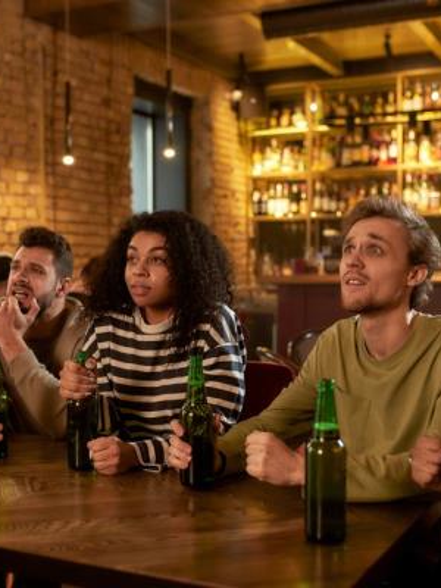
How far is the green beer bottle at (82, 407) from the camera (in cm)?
188.8
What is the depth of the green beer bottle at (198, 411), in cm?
169.6
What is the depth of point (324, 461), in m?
1.36
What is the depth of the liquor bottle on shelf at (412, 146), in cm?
767.6
